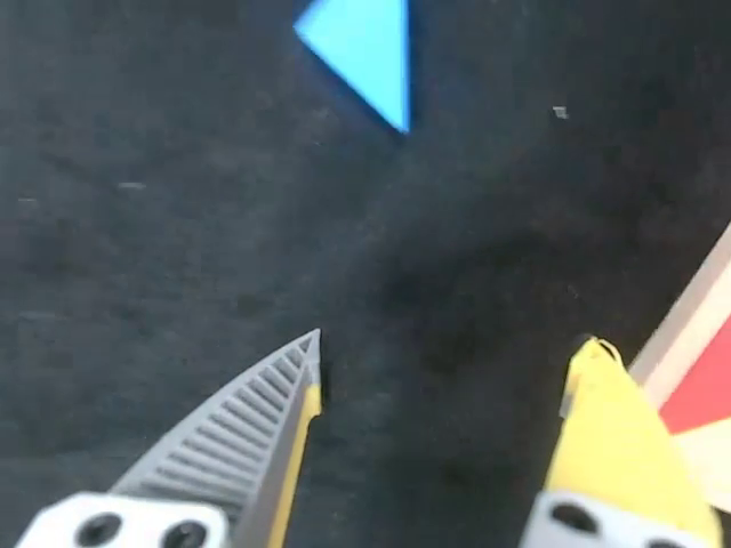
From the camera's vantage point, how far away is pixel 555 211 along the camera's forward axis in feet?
0.478

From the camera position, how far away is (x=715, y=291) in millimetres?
147

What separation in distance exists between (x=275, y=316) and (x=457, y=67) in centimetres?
8.5

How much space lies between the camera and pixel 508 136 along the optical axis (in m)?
0.140

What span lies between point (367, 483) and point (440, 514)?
0.091 feet

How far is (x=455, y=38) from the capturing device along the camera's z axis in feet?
0.436

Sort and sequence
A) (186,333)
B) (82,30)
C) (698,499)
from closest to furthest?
(698,499) < (82,30) < (186,333)

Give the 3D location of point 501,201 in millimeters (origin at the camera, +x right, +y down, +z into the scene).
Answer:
(41, -18, 145)

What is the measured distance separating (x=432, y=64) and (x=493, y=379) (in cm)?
9.4

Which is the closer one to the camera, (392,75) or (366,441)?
(392,75)

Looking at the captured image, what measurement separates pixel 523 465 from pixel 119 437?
13.0 centimetres

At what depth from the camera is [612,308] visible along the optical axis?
154 mm

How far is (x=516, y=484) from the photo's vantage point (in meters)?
0.172

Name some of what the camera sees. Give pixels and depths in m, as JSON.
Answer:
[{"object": "light blue triangle", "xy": [363, 51], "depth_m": 0.133}]

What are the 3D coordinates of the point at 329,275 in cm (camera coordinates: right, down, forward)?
(-0.7, 0.2, 15.0)

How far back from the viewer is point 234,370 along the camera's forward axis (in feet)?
0.520

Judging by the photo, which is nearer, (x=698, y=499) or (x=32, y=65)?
(x=698, y=499)

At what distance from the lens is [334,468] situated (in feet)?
0.556
